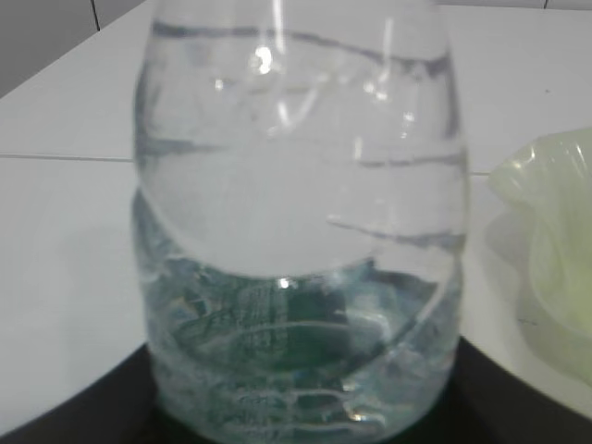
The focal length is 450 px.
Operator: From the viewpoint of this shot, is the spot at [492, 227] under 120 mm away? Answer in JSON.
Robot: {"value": false}
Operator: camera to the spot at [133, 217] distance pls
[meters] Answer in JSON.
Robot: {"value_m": 0.260}
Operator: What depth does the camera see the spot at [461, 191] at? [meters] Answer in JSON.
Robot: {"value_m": 0.297}
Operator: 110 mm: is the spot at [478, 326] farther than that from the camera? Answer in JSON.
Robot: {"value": true}
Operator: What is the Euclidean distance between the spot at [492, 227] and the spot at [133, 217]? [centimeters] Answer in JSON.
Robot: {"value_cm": 20.5}
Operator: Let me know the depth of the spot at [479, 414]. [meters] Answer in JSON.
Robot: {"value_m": 0.067}
